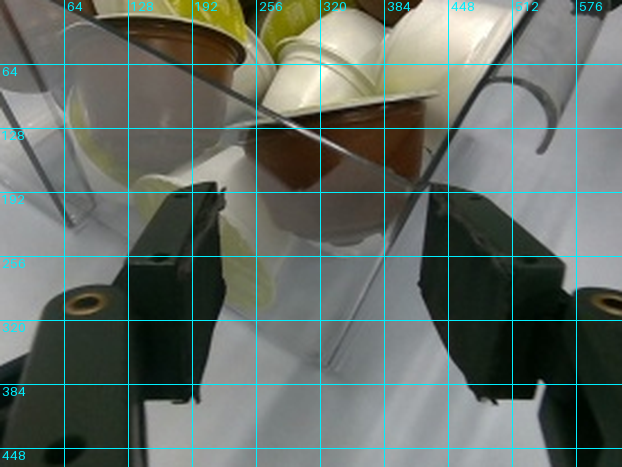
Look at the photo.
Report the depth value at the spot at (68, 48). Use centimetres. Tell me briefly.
11.1 cm from the camera.
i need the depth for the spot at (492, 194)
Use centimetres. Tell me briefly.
Close to 21.4 cm.
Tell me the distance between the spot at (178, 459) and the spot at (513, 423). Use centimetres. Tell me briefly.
10.4 cm
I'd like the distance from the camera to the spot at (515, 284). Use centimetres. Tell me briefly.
Maybe 7.0 cm.
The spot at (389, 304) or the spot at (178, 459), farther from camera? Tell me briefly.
That would be the spot at (389, 304).
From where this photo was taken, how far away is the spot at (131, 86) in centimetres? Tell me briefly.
Maybe 11.1 cm.
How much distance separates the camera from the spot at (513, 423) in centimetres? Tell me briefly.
Depth: 15.7 cm.
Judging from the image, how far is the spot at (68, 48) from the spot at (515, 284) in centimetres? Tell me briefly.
Best guess: 10.8 cm.
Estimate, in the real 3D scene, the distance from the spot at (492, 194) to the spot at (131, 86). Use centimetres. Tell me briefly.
The distance is about 16.0 cm.
